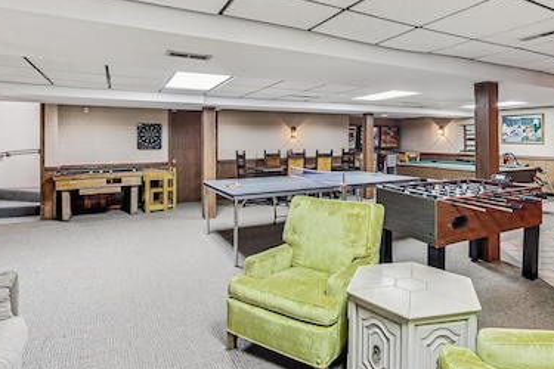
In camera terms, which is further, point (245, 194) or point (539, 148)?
point (539, 148)

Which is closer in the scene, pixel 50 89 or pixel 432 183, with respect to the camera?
pixel 432 183

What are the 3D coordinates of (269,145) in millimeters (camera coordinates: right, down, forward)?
(-132, -1094, 10979)

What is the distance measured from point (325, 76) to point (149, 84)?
9.93ft

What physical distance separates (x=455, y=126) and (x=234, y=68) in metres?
10.9

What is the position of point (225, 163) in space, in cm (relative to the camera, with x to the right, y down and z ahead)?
(-128, -57, 1053)

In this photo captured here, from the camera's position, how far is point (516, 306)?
3226 mm

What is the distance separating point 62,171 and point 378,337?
26.4ft

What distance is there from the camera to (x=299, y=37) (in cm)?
325

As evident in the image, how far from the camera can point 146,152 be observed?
955 cm

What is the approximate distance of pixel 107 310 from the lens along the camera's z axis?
3.56 meters

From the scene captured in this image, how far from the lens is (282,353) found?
2425 mm

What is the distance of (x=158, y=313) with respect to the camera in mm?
3451

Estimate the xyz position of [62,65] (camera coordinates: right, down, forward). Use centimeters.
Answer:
(-238, -135, 470)

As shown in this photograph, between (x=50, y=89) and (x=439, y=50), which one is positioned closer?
(x=439, y=50)

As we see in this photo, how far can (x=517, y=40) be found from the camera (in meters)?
3.35

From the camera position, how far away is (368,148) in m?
10.2

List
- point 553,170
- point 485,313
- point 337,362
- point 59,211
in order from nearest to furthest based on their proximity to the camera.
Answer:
1. point 337,362
2. point 485,313
3. point 59,211
4. point 553,170

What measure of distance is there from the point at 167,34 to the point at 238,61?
3.04 feet

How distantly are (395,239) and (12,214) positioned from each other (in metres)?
7.24

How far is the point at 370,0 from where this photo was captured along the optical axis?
2.54 m

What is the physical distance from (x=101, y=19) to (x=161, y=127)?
23.5 feet

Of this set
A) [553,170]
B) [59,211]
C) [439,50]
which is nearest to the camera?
[439,50]
